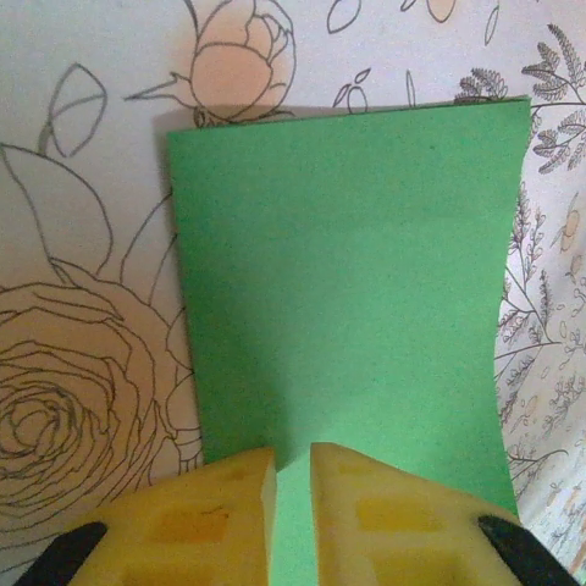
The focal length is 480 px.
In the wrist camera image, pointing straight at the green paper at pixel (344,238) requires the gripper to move up.
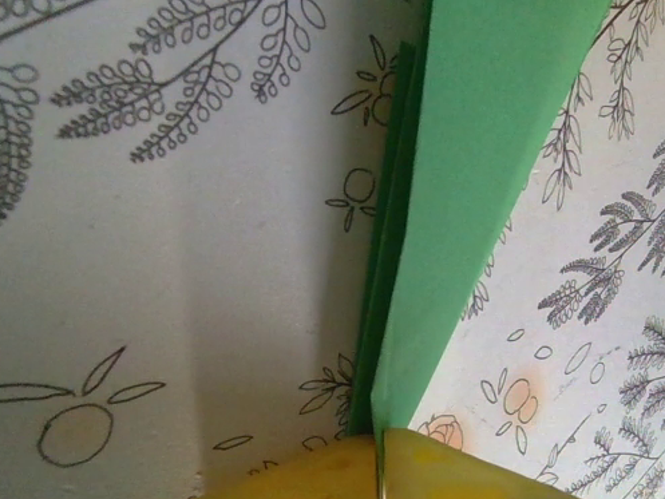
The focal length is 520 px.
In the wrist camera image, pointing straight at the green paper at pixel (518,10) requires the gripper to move up.
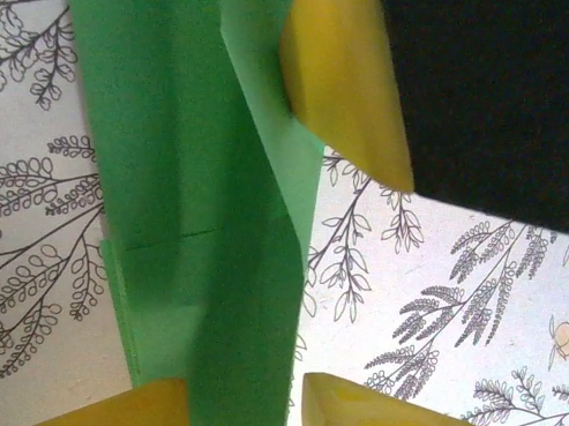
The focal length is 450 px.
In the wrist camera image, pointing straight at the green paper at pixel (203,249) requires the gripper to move up.
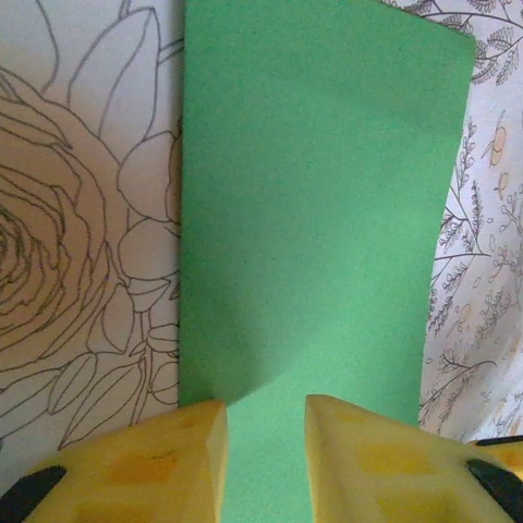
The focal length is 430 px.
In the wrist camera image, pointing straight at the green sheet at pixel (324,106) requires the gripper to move up.
